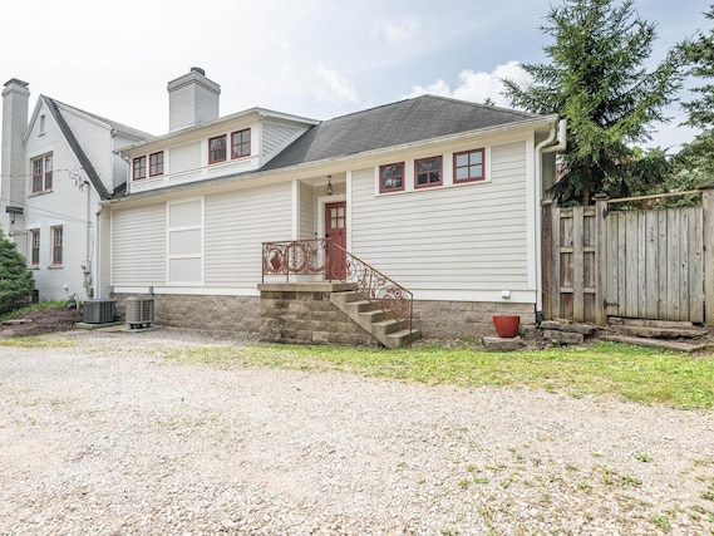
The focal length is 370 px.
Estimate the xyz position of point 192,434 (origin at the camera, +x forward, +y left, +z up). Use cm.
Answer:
(336, 148, -151)

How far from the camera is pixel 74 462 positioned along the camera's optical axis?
2908 mm

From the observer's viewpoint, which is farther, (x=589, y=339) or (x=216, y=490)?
(x=589, y=339)

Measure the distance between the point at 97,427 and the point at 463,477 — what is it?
3.39 m

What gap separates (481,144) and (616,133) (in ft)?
14.6

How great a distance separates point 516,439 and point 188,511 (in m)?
2.45

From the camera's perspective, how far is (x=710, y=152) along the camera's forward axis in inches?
522

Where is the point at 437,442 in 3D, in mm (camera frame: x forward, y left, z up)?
(3057, -651, -1418)

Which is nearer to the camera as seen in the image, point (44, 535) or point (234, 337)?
point (44, 535)

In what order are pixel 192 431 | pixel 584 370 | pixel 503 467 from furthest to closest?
pixel 584 370, pixel 192 431, pixel 503 467

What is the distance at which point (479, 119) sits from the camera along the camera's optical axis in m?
8.32

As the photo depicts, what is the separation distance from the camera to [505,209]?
7625mm

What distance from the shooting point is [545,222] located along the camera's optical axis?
24.5 feet

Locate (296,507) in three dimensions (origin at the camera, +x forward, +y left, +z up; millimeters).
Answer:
(2274, 367, -1457)

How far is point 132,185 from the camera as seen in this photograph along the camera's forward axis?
43.7 feet

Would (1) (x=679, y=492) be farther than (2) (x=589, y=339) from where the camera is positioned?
No

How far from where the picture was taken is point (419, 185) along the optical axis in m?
8.52

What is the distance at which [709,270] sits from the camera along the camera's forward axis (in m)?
6.18

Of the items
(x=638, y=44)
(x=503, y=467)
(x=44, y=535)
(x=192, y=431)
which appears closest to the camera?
(x=44, y=535)

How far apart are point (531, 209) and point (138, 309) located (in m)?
10.9

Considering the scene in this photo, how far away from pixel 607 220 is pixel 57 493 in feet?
27.6

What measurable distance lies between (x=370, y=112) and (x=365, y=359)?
25.9ft

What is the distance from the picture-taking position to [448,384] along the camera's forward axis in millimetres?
4612
